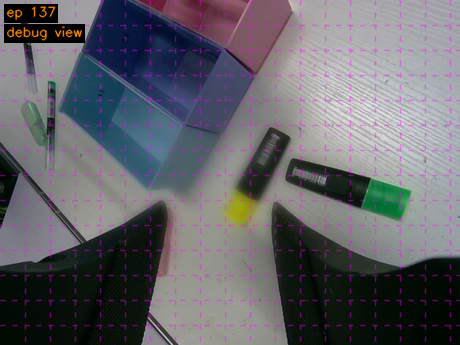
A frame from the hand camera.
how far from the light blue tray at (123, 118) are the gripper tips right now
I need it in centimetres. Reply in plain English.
From the fingertips, the distance to the light blue tray at (123, 118) comes to 28.5 centimeters.
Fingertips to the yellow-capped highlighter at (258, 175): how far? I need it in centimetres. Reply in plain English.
Distance from the claw tips to the yellow-capped highlighter at (258, 175) is estimated at 13.9 centimeters.
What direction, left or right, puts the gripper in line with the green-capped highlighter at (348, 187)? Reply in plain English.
Relative to the gripper, the green-capped highlighter at (348, 187) is on the right.
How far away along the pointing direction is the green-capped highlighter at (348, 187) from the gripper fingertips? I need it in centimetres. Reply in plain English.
To be level with the green-capped highlighter at (348, 187), the gripper must still advance 6.7 centimeters.
